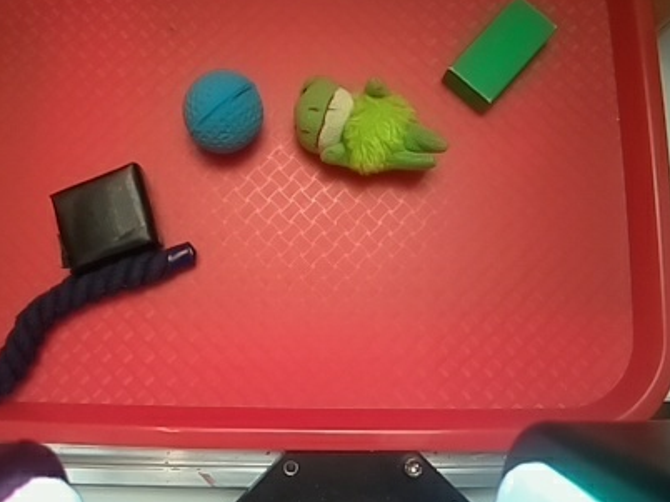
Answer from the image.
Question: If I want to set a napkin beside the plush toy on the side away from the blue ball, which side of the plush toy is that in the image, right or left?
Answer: right

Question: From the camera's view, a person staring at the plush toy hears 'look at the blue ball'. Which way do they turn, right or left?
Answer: left

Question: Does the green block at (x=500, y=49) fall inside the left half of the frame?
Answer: no

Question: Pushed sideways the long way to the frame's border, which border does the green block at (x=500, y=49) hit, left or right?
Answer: left

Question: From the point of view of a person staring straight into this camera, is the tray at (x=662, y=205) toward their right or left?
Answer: left

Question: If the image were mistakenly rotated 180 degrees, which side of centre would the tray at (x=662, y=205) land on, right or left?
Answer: left

